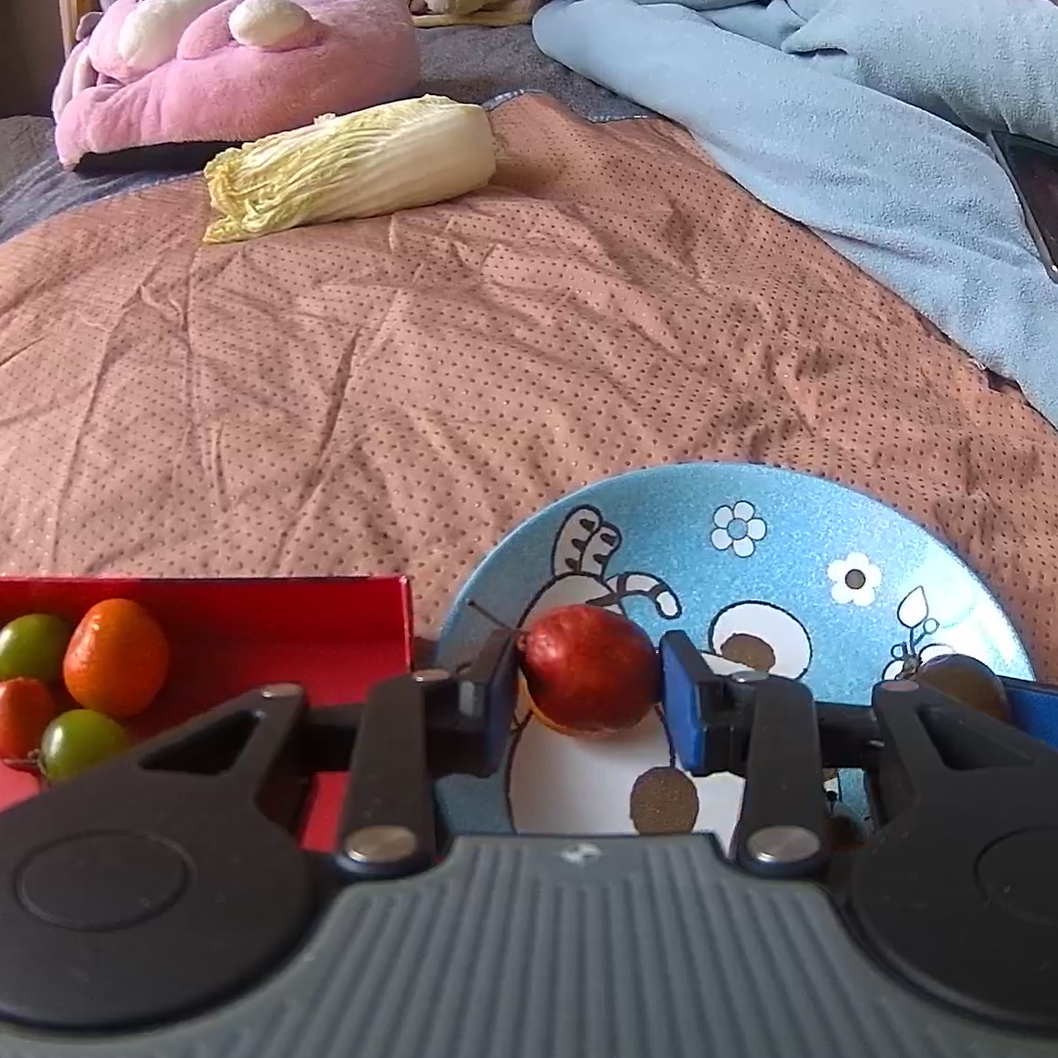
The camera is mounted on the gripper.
Prompt: In the real world, how wide is the dark red fruit at <591, 668>? Roughly is fine.
Response: 0.03m

Prompt: Figure out whether the dark red fruit at <591, 668> or the pink plush toy at <190, 58> is nearer the camera.
Response: the dark red fruit

